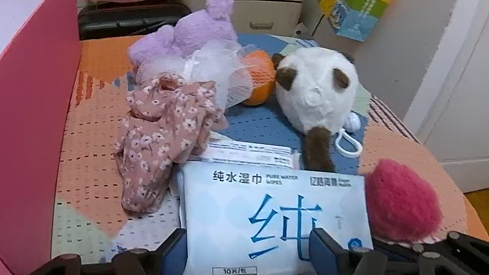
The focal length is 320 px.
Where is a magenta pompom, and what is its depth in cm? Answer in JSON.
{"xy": [402, 202], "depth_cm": 18.2}
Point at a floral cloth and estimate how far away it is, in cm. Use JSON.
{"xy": [162, 133], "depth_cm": 16.7}
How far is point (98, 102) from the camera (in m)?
0.258
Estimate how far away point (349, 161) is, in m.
0.256
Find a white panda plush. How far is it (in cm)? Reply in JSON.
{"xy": [317, 95], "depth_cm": 23.6}
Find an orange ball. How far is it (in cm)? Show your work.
Position in the image: (261, 77)
Edges: (258, 49), (259, 104)
Apparent size = √((259 - 258)² + (104 - 49)²) = 55 px
Physical size ≈ 4.8 cm
Depth = focal length × physical size / apparent size = 320 × 4.8 / 55 = 27.9 cm
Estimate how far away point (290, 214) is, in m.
0.169
